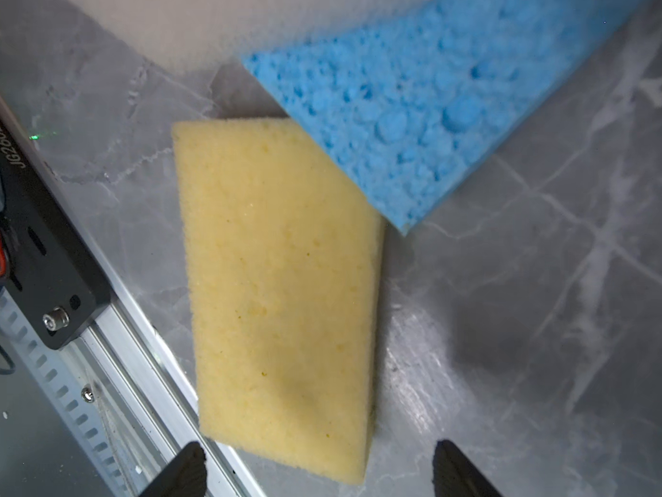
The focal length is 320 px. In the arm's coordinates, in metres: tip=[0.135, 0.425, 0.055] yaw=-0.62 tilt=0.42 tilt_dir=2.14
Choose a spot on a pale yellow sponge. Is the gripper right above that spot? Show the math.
Pale yellow sponge: pixel (283, 224)
Where the gripper would land: (336, 413)
Offset right in the image ≈ -0.019 m
Offset up in the image ≈ 0.060 m
Image right, in the arm's axes = (cos(yaw), sin(yaw)) = (cos(-0.62), sin(-0.62)) = (0.814, -0.581)
Image up, in the arm's axes = (-sin(yaw), cos(yaw)) = (0.581, 0.814)
Move = offset right · image right + offset up · image up = -0.019 · (0.814, -0.581) + 0.060 · (0.581, 0.814) = (0.019, 0.060) m
Target = tip + move = (0.135, 0.425) + (0.019, 0.060) = (0.154, 0.485) m
Length of the move = √(0.019² + 0.060²) = 0.063 m
Lined up (within 0.02 m)? 0.063 ≥ 0.02, so no
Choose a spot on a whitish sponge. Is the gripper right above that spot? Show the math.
Whitish sponge: pixel (187, 30)
Where the gripper would land: (336, 413)
Offset right in the image ≈ -0.024 m
Offset up in the image ≈ 0.101 m
Image right, in the arm's axes = (cos(yaw), sin(yaw)) = (cos(-0.62), sin(-0.62)) = (0.814, -0.581)
Image up, in the arm's axes = (-sin(yaw), cos(yaw)) = (0.581, 0.814)
Move = offset right · image right + offset up · image up = -0.024 · (0.814, -0.581) + 0.101 · (0.581, 0.814) = (0.039, 0.096) m
Target = tip + move = (0.135, 0.425) + (0.039, 0.096) = (0.174, 0.521) m
Length of the move = √(0.039² + 0.096²) = 0.104 m
Lined up (within 0.02 m)? 0.104 ≥ 0.02, so no
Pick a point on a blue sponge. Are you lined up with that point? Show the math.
Blue sponge: pixel (408, 94)
Where the gripper would land: (336, 413)
Offset right in the image ≈ 0.018 m
Offset up in the image ≈ 0.089 m
Image right, in the arm's axes = (cos(yaw), sin(yaw)) = (cos(-0.62), sin(-0.62)) = (0.814, -0.581)
Image up, in the arm's axes = (-sin(yaw), cos(yaw)) = (0.581, 0.814)
Move = offset right · image right + offset up · image up = 0.018 · (0.814, -0.581) + 0.089 · (0.581, 0.814) = (0.066, 0.062) m
Target = tip + move = (0.135, 0.425) + (0.066, 0.062) = (0.201, 0.487) m
Length of the move = √(0.066² + 0.062²) = 0.091 m
Lined up (within 0.02 m)? 0.091 ≥ 0.02, so no
